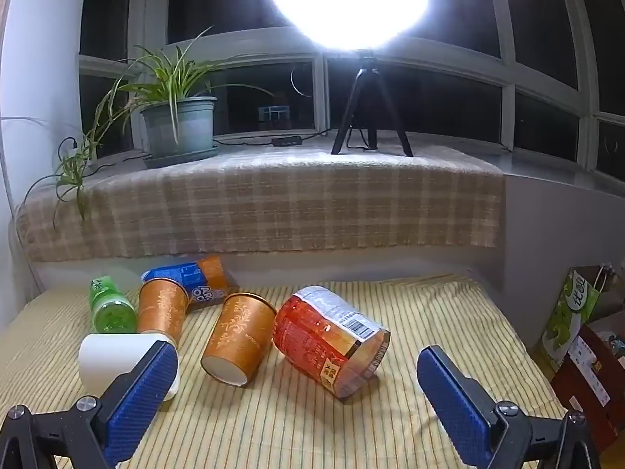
- How wide must the gripper open to fit around the red tub at column 330, row 339? Use cm. Answer in a sentence.
- For the red tub at column 330, row 339, the width is 8.0 cm.
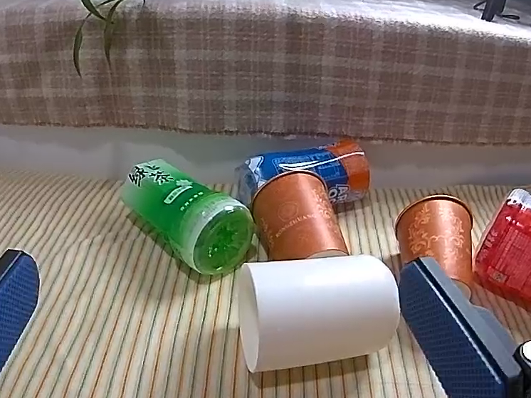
- How wide must the gripper open to fit around the green bottle at column 191, row 218? Use cm. Answer in a sentence.
- For the green bottle at column 191, row 218, the width is 5.9 cm.
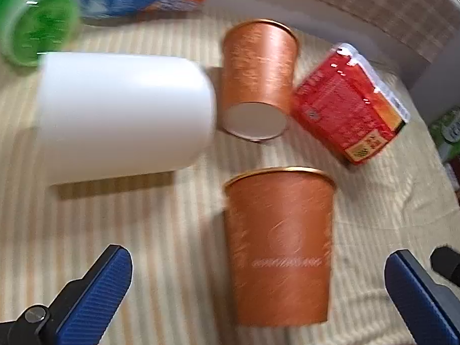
- How wide must the gripper open to fit around the upright orange paper cup at column 279, row 247? Use cm. Answer in a sentence.
- For the upright orange paper cup at column 279, row 247, the width is 6.1 cm.
